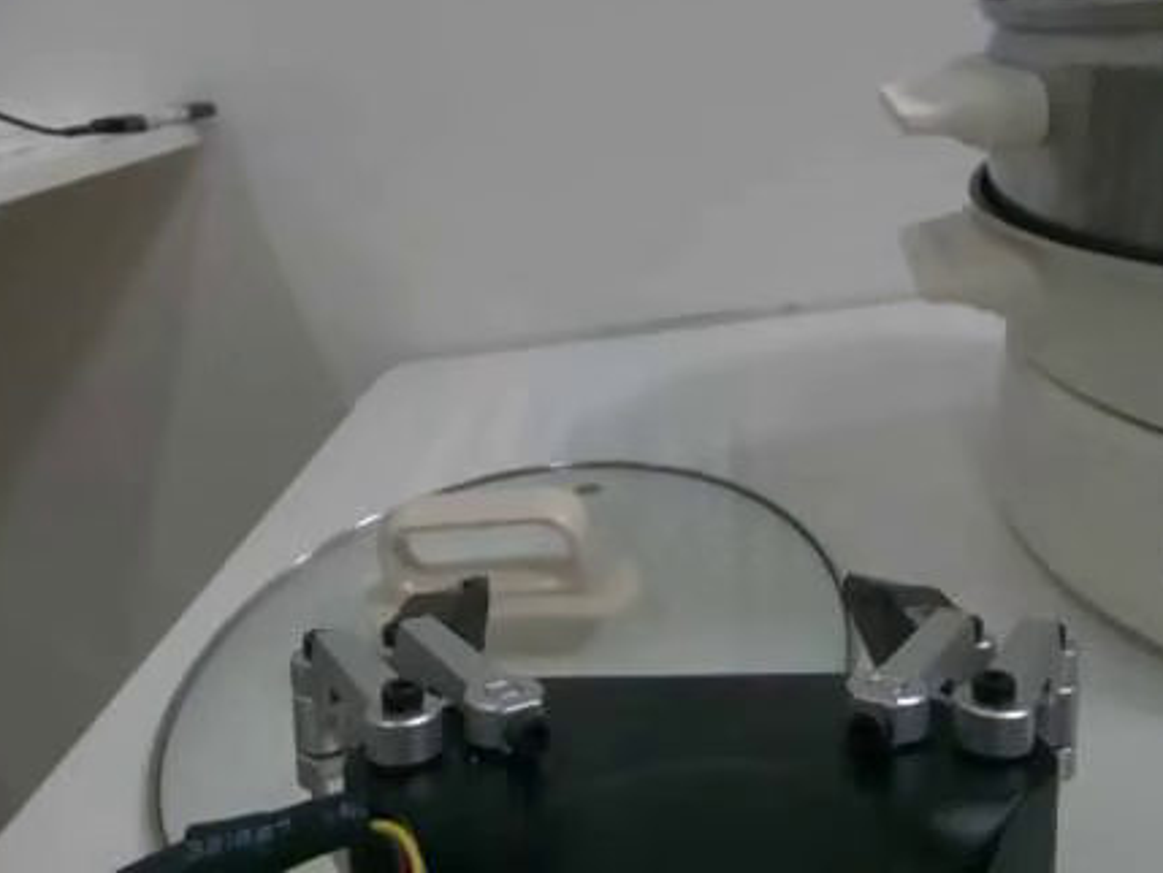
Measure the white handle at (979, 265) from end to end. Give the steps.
Actual span ≈ 3.8 cm
Opposite edges: (916, 287), (1021, 252)
Span in the image = sqrt((1021 - 916)^2 + (287 - 252)^2) = 111 px
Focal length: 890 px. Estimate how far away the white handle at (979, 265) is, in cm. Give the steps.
Distance from the camera = focal length * actual span / span in the image = 890 * 3.8 / 111 = 30.5 cm
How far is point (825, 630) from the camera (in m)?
0.35
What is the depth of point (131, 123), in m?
0.61
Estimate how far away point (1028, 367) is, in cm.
33.7
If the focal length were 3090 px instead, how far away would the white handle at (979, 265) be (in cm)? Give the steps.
Distance from the camera = focal length * actual span / span in the image = 3090 * 3.8 / 111 = 105.8 cm
